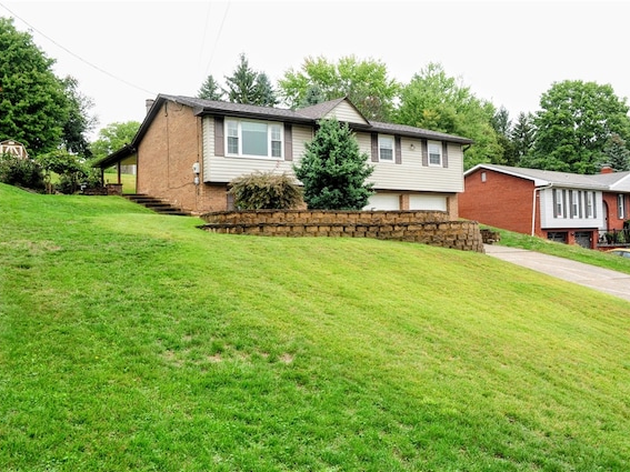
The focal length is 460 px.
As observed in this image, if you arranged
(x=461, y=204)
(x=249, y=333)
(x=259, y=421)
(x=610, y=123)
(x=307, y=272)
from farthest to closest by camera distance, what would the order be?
(x=610, y=123) > (x=461, y=204) > (x=307, y=272) > (x=249, y=333) > (x=259, y=421)

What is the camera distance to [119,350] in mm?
4455

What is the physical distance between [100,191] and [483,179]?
78.5 ft

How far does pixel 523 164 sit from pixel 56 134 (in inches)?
1883

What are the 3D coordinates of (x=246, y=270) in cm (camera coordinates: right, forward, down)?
(-112, 749, 56)

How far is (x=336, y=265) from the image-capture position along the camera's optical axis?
9.03 meters

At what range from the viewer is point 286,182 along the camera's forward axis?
13.3 meters

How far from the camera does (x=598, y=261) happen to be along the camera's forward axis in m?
19.8

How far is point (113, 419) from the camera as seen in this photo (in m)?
3.40

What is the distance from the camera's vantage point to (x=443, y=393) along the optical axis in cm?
443

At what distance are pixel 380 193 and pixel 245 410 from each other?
18458 mm

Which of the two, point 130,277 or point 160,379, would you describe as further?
point 130,277

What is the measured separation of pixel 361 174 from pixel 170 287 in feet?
31.6

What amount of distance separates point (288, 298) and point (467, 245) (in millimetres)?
9516

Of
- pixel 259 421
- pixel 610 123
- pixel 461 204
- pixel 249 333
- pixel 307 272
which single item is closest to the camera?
pixel 259 421

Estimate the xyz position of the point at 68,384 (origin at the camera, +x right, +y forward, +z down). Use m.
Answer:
(-2.02, 3.80, 1.22)

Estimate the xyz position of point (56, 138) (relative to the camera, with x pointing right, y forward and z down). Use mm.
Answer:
(-19252, 34540, -7274)

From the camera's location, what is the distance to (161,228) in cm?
1044

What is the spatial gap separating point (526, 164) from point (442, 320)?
52349 mm

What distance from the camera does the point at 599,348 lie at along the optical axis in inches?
274

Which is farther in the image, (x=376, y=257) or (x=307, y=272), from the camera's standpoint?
(x=376, y=257)

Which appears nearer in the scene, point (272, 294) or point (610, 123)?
point (272, 294)

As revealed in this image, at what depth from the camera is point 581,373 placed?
568 cm
